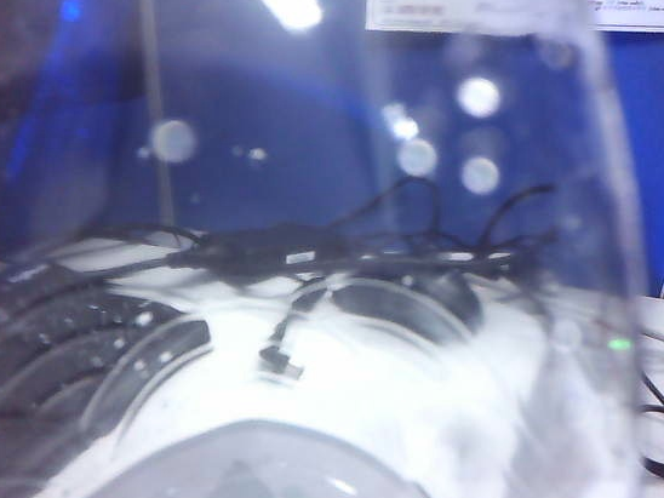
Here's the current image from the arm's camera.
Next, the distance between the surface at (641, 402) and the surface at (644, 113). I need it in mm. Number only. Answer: 266
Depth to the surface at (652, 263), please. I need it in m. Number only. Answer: 0.520
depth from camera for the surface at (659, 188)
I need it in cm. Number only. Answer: 49.9
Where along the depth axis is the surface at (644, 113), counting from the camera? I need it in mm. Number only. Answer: 492
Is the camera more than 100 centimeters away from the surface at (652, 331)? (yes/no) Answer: no
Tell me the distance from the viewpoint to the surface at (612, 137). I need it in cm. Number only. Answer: 51.3
